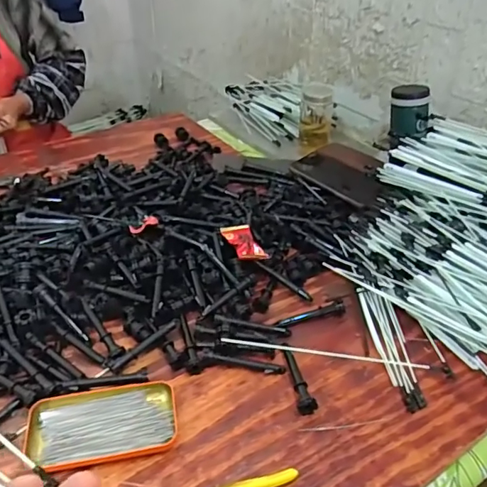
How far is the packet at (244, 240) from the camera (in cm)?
67.6
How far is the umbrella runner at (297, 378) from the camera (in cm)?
54.7
